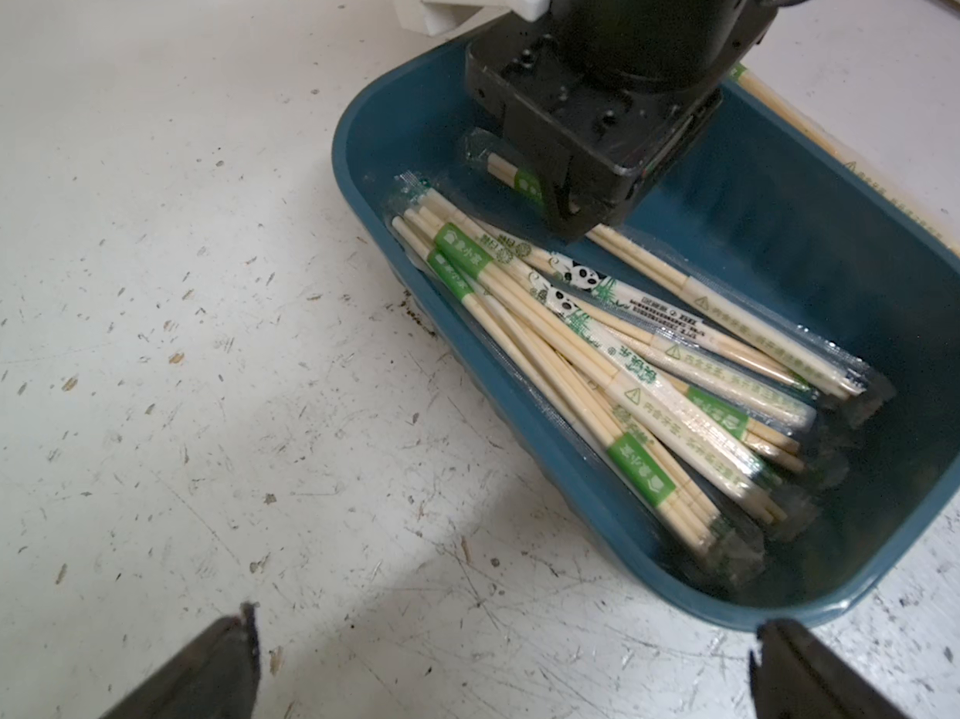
**Question:** In the tool frame, what is the left/right and up/down move toward the dark teal storage box at (775, 220)? I need it in mm. A rough figure will do. Format: JSON Positive means right and up.
**Answer:** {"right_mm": 125, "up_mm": 29}

**Question:** Find the distance between the dark teal storage box at (775, 220) and the camera. I need it in mm. A rough figure will do. Format: JSON
**Answer:** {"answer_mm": 244}

